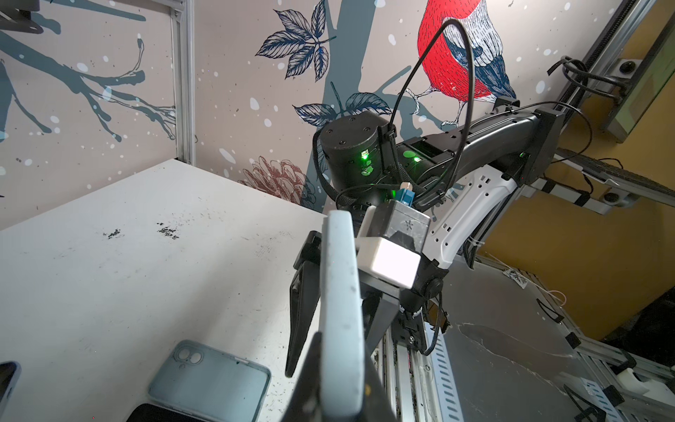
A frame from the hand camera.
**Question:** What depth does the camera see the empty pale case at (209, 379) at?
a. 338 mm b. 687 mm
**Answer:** a

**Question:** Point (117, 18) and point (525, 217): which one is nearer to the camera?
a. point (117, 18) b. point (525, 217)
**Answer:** a

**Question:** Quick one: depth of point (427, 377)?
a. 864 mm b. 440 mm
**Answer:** b

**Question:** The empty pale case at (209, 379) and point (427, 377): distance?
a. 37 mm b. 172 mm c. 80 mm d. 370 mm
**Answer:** d

